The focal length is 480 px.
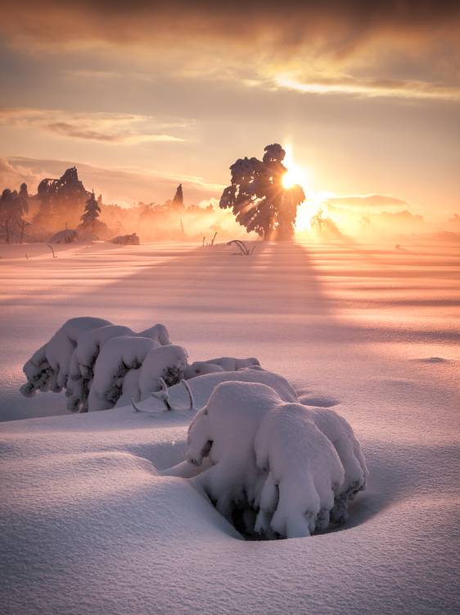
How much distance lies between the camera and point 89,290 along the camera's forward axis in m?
10.4

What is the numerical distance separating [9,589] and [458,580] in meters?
1.24

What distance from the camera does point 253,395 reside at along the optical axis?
6.88 ft

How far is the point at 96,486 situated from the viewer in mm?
1870

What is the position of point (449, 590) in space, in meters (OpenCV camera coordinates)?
(0.61, 0.78, 1.33)

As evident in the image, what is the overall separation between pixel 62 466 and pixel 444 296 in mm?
8935

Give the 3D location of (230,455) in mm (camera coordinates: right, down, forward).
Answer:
(2, 612, 1990)

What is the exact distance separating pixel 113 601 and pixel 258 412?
914 mm

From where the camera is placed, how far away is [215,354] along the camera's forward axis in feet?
16.8

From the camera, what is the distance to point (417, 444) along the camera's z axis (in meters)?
2.57

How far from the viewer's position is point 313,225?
159ft

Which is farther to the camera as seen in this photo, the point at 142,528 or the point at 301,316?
the point at 301,316

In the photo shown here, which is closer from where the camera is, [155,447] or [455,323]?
[155,447]

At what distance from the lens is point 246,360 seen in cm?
377

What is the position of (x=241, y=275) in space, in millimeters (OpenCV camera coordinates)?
(328, -960, 14266)

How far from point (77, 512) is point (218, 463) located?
0.60 meters

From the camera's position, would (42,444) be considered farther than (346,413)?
No

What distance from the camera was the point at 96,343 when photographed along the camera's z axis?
375 centimetres

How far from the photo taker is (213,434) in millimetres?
2072

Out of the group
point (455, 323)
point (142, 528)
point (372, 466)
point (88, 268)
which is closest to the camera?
point (142, 528)

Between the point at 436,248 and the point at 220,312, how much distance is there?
2669 centimetres

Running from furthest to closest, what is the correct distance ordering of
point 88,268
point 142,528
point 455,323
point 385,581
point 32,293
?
1. point 88,268
2. point 32,293
3. point 455,323
4. point 142,528
5. point 385,581

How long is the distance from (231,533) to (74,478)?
666 millimetres
